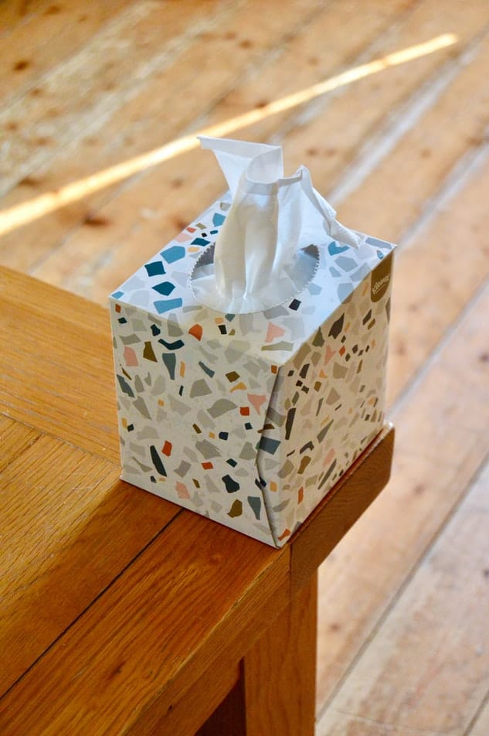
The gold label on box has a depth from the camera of 83.9 cm.
